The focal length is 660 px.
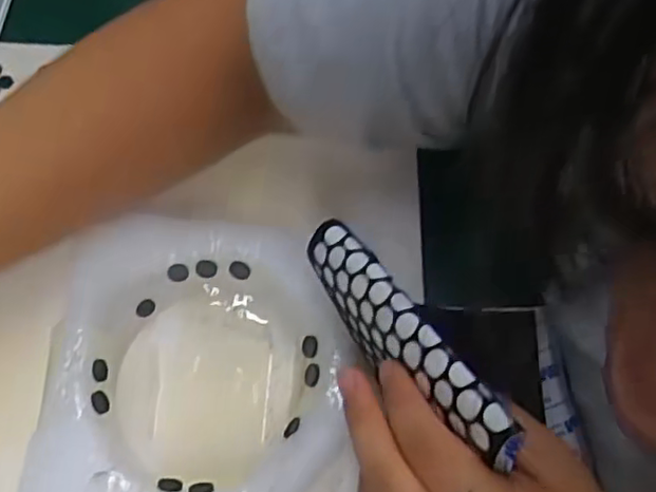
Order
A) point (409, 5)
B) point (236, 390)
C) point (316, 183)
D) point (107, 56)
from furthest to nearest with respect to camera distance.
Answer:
point (316, 183) → point (236, 390) → point (107, 56) → point (409, 5)

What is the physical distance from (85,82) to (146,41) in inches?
1.28

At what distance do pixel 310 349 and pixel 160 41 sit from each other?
15.5 cm

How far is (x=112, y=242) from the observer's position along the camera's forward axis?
316 millimetres

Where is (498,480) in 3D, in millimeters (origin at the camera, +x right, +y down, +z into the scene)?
(55, 76, 216)

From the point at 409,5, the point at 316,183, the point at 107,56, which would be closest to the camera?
the point at 409,5

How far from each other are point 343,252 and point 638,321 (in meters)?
0.142

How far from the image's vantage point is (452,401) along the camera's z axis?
227mm

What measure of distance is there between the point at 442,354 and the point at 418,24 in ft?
0.413

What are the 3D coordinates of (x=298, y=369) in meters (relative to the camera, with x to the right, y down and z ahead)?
(-0.014, 0.058, 0.311)

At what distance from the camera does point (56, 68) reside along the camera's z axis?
295 mm

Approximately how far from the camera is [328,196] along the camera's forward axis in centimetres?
37.8

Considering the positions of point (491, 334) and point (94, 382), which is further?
point (491, 334)

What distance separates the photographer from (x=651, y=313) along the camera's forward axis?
0.302m

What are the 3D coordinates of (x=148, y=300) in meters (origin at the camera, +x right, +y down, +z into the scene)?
(-0.089, 0.027, 0.328)

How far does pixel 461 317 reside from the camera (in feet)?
1.144

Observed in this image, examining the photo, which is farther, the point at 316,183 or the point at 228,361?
the point at 316,183

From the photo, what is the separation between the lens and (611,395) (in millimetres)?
297

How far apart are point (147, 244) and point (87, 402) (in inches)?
3.05

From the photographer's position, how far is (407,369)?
0.244 metres

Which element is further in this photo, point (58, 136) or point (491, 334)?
point (491, 334)

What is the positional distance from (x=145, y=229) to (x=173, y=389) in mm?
81

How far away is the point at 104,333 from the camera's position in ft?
1.021
